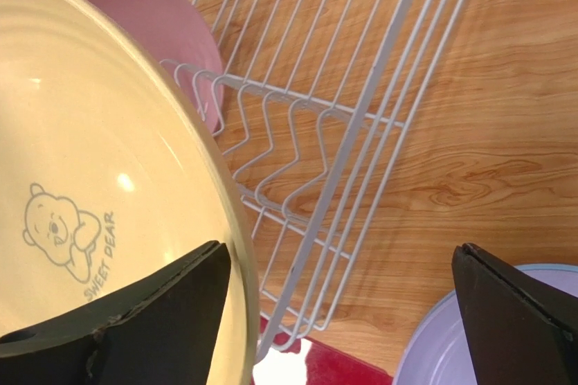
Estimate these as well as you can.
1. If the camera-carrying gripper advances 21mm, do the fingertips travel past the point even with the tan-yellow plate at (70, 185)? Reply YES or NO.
NO
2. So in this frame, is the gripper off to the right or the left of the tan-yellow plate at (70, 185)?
right
